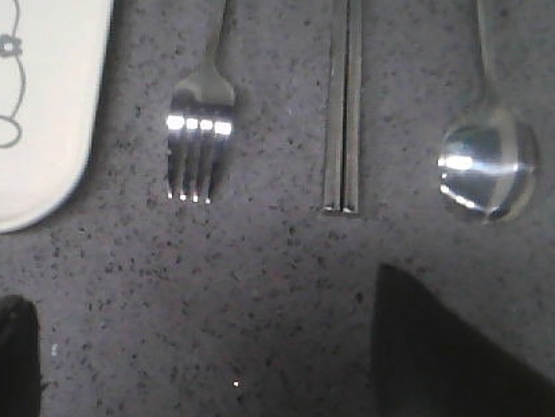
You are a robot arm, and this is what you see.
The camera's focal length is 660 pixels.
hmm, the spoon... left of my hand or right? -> right
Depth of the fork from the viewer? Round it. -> ~0.25 m
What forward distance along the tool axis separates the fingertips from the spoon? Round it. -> ~0.14 m
